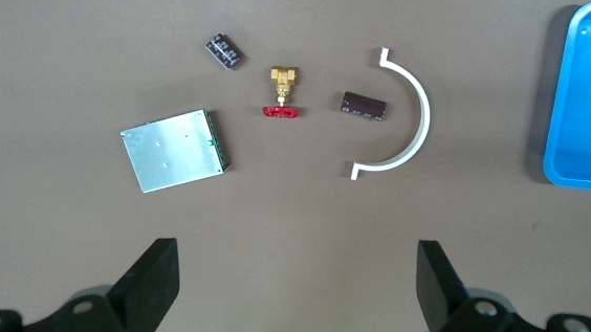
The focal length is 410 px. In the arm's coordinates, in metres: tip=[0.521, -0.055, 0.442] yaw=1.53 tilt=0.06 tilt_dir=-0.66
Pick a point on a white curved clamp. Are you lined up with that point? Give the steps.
White curved clamp: pixel (401, 157)
Where the gripper would land: (327, 109)
Gap right in the picture ≈ 0.109 m
Gap up in the picture ≈ -0.070 m
Picture right, in the arm's axes = (cos(yaw), sin(yaw)) = (cos(1.53), sin(1.53)) = (0.041, 0.999)
Picture up, in the arm's axes = (-sin(yaw), cos(yaw)) = (-0.999, 0.041)
Move = gap right × picture right + gap up × picture up = 0.109 × (0.041, 0.999) + (-0.070) × (-0.999, 0.041) = (0.074, 0.106) m
New position = tip + move = (0.521, -0.055) + (0.074, 0.106) = (0.595, 0.051) m
Length of the move = √(0.074² + 0.106²) = 0.129 m
Lined up (within 0.02 m)? 0.129 ≥ 0.02, so no
